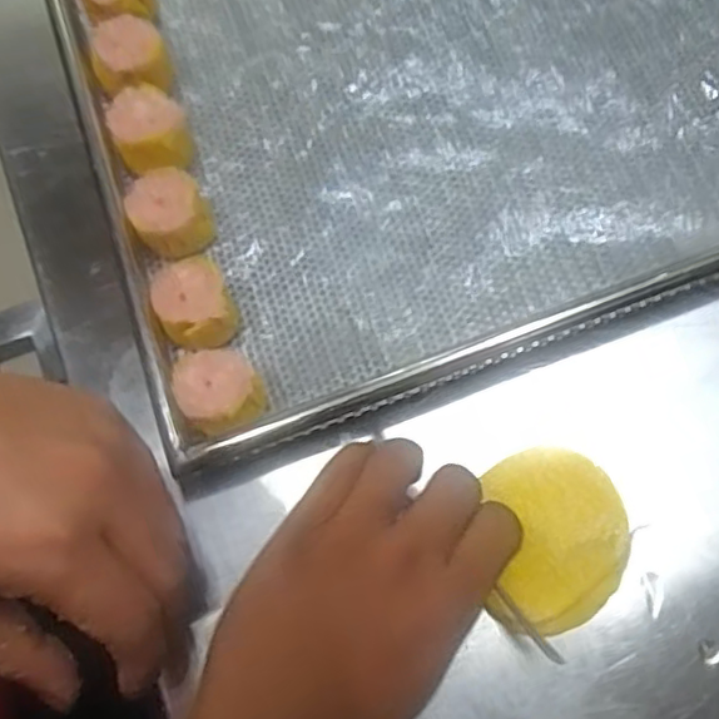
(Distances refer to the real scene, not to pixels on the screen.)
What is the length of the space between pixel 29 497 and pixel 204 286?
155mm

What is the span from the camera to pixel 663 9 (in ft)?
1.385

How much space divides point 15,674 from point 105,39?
311 mm

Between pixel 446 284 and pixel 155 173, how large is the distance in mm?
154

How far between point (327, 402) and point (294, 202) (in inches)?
4.86

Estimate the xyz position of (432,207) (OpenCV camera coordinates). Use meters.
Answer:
(0.042, -0.081, 0.405)

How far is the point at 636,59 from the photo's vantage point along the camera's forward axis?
41.1 cm

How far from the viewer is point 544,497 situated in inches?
13.60

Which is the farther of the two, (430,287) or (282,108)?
(282,108)

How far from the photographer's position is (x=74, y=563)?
24.2cm

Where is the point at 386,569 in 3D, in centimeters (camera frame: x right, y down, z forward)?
(1.2, 7.4, 26.9)

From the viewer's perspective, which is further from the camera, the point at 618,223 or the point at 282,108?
the point at 282,108

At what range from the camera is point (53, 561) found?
0.787 feet

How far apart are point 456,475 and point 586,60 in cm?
25.8

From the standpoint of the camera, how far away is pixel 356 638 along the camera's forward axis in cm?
25.8

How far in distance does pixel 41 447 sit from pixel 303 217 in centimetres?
20.4

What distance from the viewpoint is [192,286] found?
1.233 ft

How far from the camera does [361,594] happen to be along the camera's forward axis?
10.37 inches

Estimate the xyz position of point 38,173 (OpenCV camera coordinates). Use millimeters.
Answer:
(-170, -102, 452)

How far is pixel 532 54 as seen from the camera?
421 millimetres
